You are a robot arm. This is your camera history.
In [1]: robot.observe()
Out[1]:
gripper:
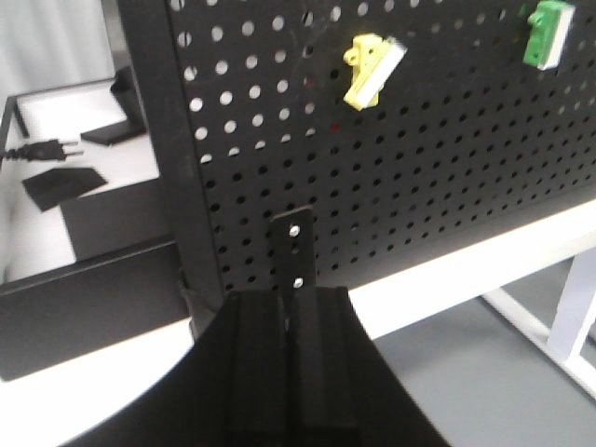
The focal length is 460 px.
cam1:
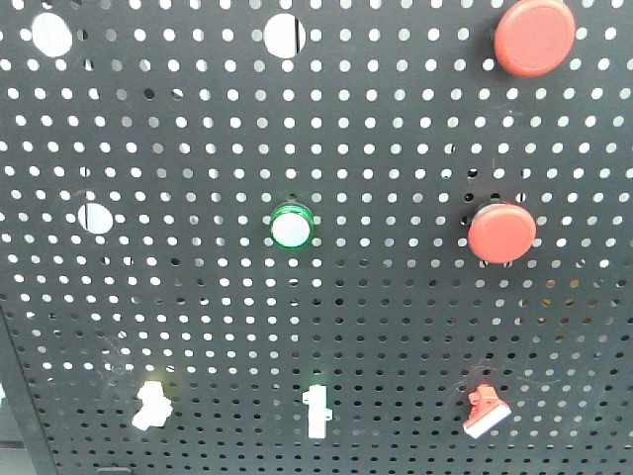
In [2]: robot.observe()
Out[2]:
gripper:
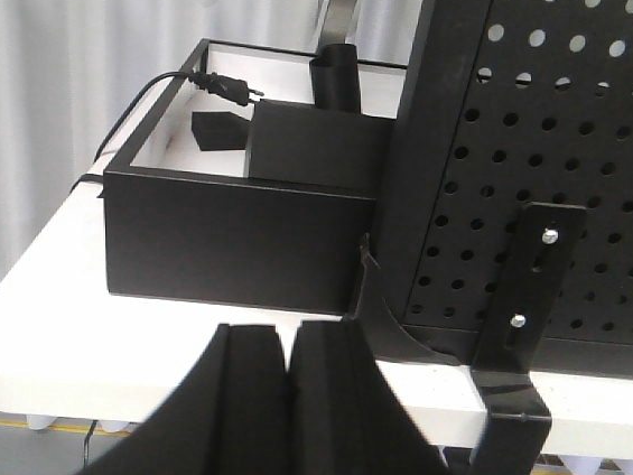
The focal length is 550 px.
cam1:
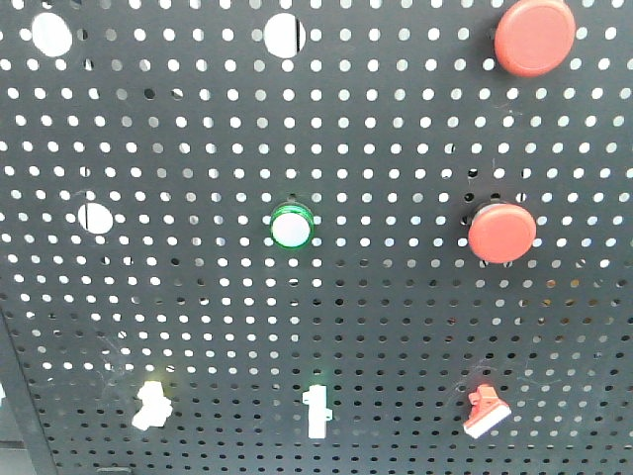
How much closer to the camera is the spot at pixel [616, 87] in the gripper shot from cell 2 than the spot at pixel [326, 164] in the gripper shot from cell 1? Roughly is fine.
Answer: 63 millimeters.
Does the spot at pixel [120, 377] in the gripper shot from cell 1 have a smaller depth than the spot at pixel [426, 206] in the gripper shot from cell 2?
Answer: No.
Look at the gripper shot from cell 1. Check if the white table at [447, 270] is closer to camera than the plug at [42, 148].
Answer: Yes.
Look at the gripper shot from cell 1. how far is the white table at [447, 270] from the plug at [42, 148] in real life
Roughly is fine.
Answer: 385 millimeters.
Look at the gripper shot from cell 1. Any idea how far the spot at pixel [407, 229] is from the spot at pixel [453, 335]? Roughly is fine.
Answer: 1157 millimeters.
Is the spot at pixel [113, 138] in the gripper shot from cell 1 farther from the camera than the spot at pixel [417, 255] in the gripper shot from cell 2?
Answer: Yes.
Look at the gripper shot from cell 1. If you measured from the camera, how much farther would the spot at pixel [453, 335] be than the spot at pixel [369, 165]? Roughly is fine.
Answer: 1070 millimeters.
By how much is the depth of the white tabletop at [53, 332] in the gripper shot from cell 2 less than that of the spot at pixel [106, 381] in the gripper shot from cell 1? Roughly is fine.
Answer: 46 millimeters.
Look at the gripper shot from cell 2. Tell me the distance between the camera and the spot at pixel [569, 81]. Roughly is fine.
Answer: 218 millimeters.
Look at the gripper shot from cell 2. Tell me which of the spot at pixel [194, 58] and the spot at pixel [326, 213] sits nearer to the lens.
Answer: The spot at pixel [326, 213].
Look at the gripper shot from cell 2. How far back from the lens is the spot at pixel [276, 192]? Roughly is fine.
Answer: 267 millimeters.
